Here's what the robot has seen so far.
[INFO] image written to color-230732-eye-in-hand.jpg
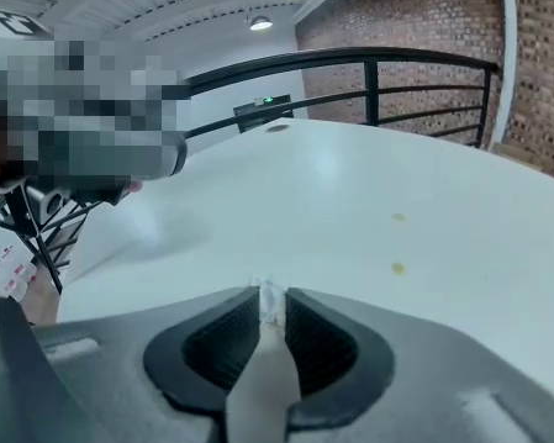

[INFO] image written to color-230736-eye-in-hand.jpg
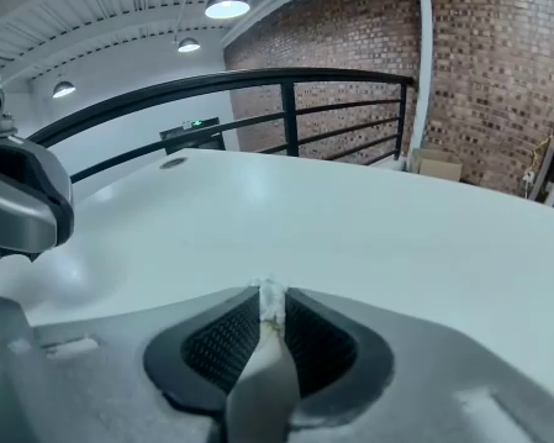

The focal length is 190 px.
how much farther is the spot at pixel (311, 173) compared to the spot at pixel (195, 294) ~120 mm
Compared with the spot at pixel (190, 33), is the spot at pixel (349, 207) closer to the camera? yep
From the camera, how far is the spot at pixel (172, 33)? ~2753 mm
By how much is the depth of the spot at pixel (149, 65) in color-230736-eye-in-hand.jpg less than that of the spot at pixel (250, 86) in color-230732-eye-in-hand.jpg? 1260 mm
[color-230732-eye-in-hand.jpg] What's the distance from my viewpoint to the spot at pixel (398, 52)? ~610 mm
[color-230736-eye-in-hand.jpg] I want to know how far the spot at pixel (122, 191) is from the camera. ~292 mm
